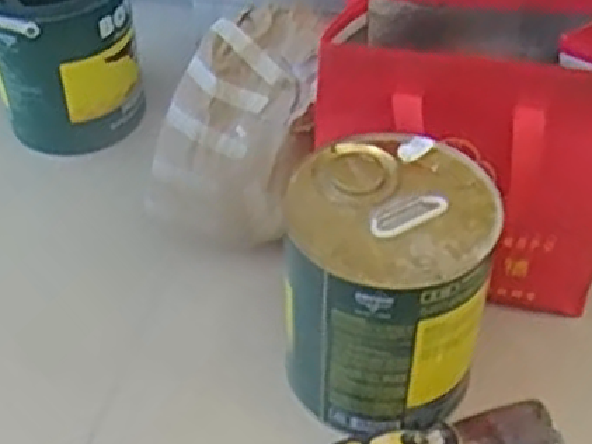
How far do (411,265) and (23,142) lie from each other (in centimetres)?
54.9

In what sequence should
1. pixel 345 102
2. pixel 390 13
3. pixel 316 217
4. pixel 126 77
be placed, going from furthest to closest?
pixel 126 77 → pixel 390 13 → pixel 345 102 → pixel 316 217

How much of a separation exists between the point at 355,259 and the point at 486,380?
21.6 cm

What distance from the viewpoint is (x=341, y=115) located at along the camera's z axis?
31.37 inches

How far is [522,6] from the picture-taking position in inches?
32.80

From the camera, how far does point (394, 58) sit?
75.9 centimetres

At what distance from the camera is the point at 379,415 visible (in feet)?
2.554

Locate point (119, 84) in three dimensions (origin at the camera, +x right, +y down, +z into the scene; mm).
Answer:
(-192, -150, 1011)

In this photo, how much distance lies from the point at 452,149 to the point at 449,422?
8.92 inches

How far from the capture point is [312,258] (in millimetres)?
685

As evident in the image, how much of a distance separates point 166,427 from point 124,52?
0.420 m

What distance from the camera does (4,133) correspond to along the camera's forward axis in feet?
3.477

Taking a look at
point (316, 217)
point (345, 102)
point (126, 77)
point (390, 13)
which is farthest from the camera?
point (126, 77)

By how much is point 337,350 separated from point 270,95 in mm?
255

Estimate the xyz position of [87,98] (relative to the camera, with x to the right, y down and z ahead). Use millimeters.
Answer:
(-224, -133, 993)

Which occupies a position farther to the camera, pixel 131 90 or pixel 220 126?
pixel 131 90

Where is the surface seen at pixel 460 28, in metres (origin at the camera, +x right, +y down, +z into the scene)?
(0.149, -0.176, 0.864)

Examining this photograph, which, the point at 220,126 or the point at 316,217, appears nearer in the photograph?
the point at 316,217

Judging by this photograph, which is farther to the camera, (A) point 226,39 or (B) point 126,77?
(B) point 126,77

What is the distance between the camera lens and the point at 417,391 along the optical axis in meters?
0.752

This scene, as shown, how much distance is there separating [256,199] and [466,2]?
0.257m

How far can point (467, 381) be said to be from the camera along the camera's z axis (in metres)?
0.816

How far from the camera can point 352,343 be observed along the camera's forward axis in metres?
0.718
